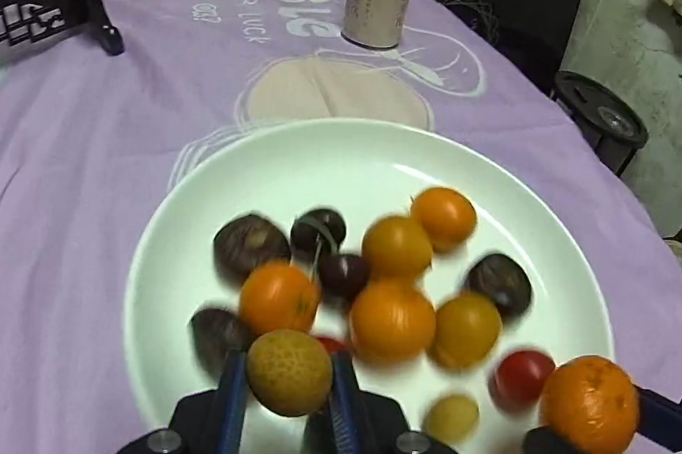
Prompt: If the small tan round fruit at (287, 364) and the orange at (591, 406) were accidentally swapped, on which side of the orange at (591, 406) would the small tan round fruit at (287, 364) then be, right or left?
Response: Right

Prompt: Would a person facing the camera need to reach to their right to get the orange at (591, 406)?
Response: No

